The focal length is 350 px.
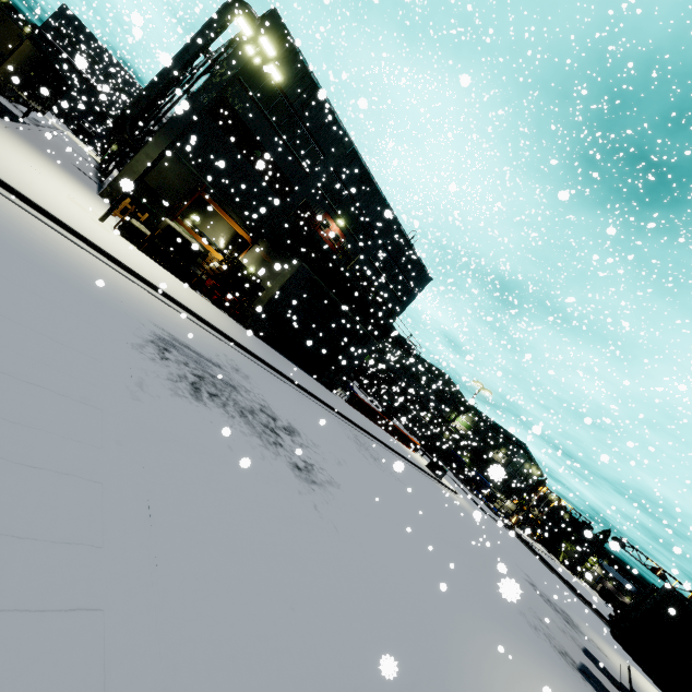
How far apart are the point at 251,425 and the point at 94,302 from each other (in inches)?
176

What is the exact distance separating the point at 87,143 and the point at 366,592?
84.5 meters

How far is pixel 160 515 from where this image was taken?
13.4 feet

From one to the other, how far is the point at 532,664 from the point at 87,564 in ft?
39.5

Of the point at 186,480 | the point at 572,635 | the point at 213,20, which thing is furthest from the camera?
the point at 213,20

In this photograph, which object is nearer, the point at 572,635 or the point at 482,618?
the point at 482,618

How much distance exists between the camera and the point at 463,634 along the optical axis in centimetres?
781

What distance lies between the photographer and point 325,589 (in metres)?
5.32

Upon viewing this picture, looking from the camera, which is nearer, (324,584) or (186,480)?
(186,480)

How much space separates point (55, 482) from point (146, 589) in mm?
1382

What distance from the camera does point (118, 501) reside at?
3808 mm

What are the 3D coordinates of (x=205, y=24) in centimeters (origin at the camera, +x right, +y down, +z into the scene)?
(-933, -2132, 2317)

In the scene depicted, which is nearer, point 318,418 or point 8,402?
point 8,402

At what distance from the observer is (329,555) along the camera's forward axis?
20.6ft

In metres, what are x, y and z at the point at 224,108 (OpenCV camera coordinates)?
(-7.47, -14.52, 21.37)

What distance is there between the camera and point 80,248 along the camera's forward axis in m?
10.3

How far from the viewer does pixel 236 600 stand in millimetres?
3885

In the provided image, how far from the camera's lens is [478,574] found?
13.7 m

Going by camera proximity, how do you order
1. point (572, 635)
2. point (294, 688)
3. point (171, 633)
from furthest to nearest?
point (572, 635), point (294, 688), point (171, 633)

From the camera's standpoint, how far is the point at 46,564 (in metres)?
2.79

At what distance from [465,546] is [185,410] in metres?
15.5

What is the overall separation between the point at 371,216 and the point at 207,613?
30.2m

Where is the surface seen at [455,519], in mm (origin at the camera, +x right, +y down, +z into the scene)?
(6678, 10569, 21332)
